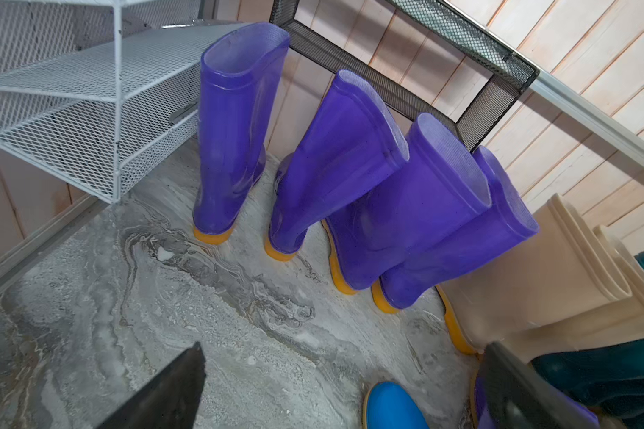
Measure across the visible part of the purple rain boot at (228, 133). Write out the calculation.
Real span ≈ 27.7 cm
Edges: (206, 243), (250, 24)
Span in the image = √((250 − 206)² + (243 − 24)²) = 223 px
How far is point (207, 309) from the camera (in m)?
0.37
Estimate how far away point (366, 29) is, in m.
0.49
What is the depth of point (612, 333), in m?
0.37
